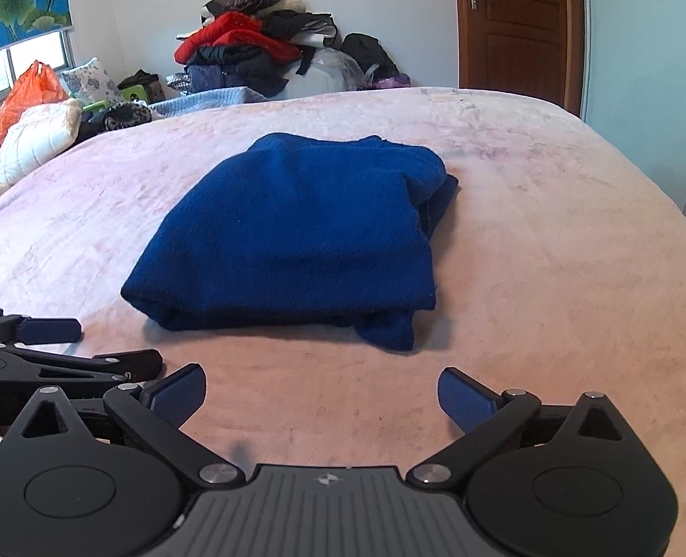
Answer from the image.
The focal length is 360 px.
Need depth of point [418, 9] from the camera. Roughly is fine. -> 181 centimetres
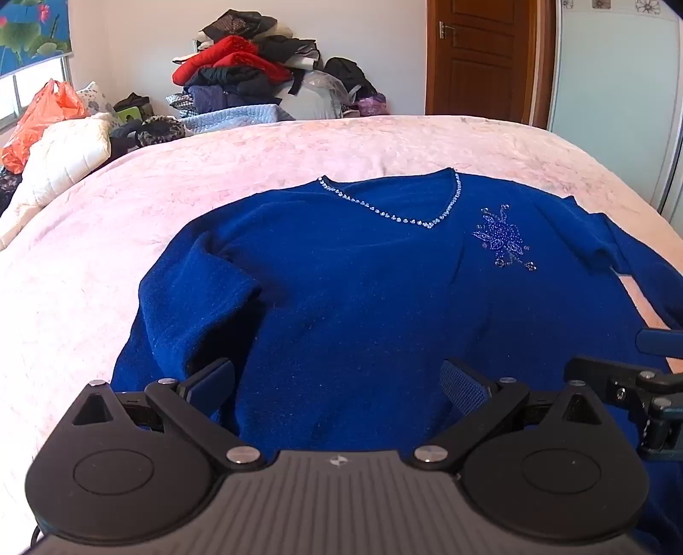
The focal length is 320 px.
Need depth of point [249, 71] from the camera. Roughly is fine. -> 143 centimetres
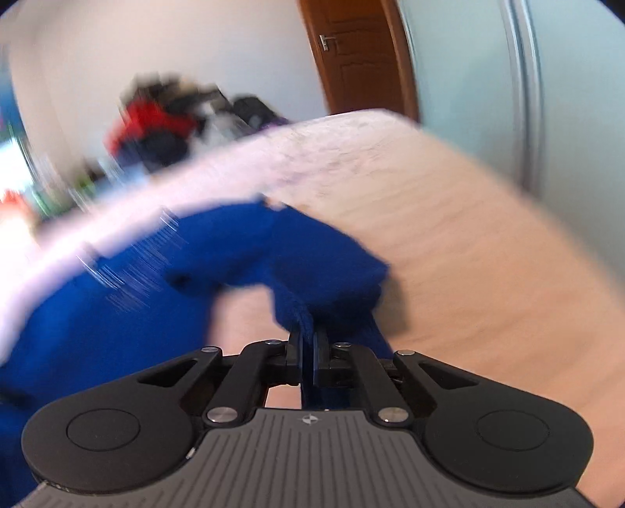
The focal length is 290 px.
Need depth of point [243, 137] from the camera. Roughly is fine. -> 189 centimetres
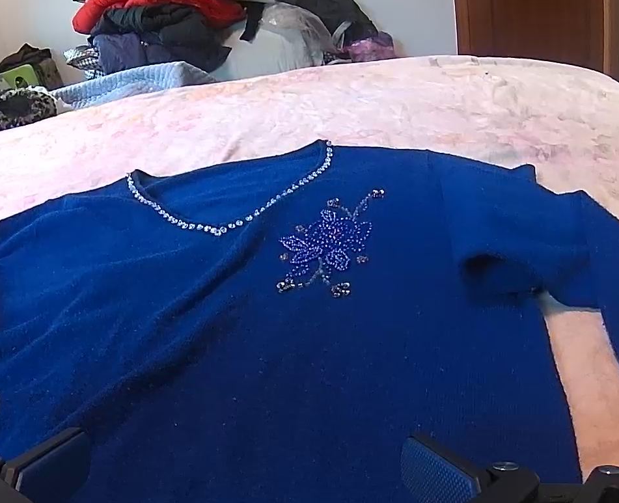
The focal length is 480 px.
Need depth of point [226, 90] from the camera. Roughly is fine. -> 73 centimetres
